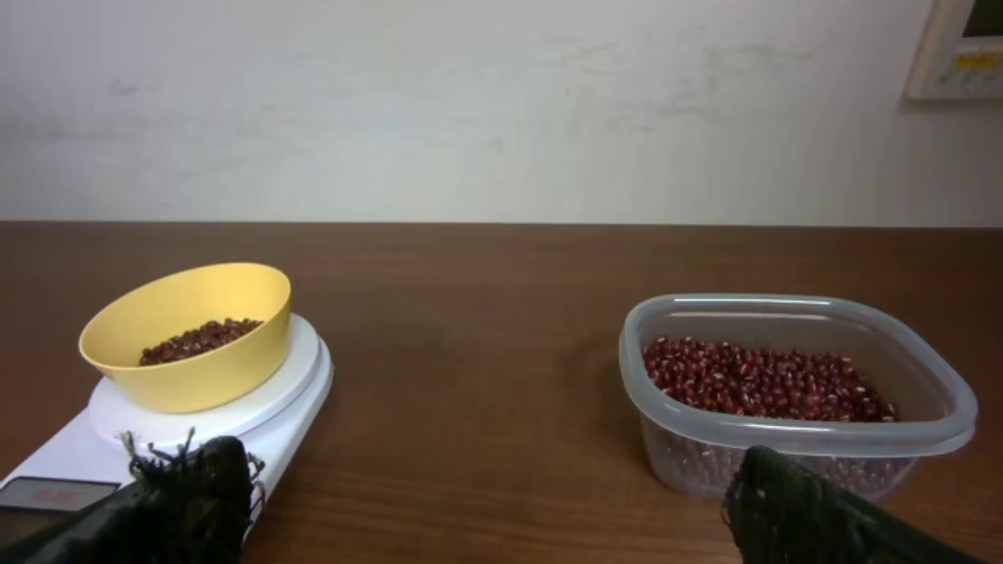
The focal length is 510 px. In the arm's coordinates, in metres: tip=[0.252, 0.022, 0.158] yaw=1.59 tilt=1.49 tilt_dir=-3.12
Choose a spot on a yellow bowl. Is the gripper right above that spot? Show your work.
Yellow bowl: at (238, 290)
Going straight down, the gripper lands: below the picture
Error right in the picture ~ -0.197 m
Error up in the picture ~ 0.255 m
Picture right, in the arm's axes = (cos(yaw), sin(yaw)) = (cos(1.59), sin(1.59)) = (-0.019, 1.000)
Picture up, in the arm's axes = (-sin(yaw), cos(yaw)) = (-1.000, -0.019)
Move = error right * picture right + error up * picture up = -0.197 * (-0.019, 1.000) + 0.255 * (-1.000, -0.019) = (-0.251, -0.202) m
Target = tip + move = (0.252, 0.022) + (-0.251, -0.202) = (0.001, -0.180) m
Distance to move = sqrt((-0.251)**2 + (-0.202)**2) = 0.322 m
Lined up (within 0.02 m)? 0.322 >= 0.02, so no
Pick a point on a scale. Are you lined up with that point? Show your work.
Scale: at (74, 470)
Going straight down, the gripper lands: below the picture
Error right in the picture ~ -0.253 m
Error up in the picture ~ 0.133 m
Picture right, in the arm's axes = (cos(yaw), sin(yaw)) = (cos(1.59), sin(1.59)) = (-0.019, 1.000)
Picture up, in the arm's axes = (-sin(yaw), cos(yaw)) = (-1.000, -0.019)
Move = error right * picture right + error up * picture up = -0.253 * (-0.019, 1.000) + 0.133 * (-1.000, -0.019) = (-0.128, -0.256) m
Target = tip + move = (0.252, 0.022) + (-0.128, -0.256) = (0.124, -0.234) m
Distance to move = sqrt((-0.128)**2 + (-0.256)**2) = 0.286 m
Lined up (within 0.02 m)? 0.286 >= 0.02, so no
